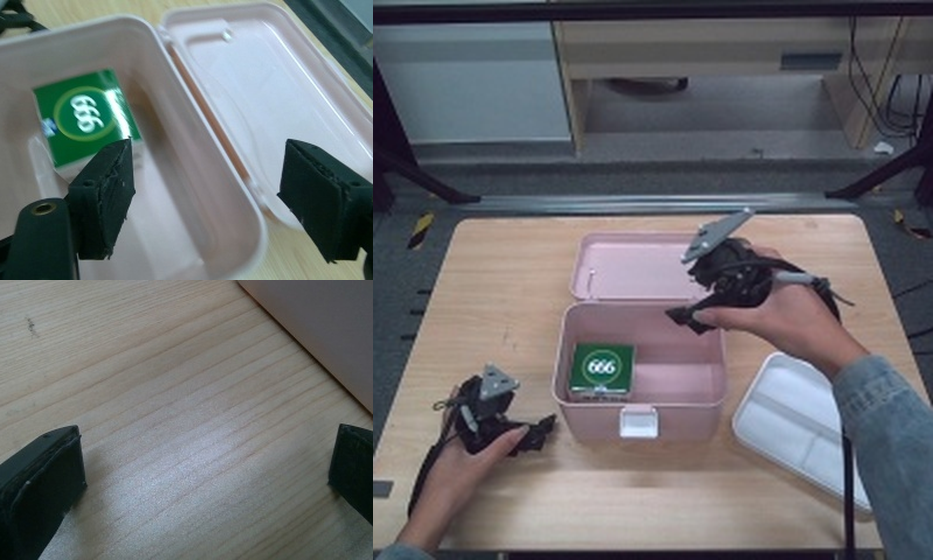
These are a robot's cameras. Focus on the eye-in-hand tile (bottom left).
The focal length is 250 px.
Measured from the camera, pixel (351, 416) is 122 millimeters away.
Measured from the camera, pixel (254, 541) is 96 millimeters away.
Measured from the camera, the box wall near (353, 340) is 110 millimeters away.
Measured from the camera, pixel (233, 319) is 144 millimeters away.
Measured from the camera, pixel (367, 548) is 97 millimeters away.
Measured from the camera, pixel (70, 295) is 145 millimeters away.
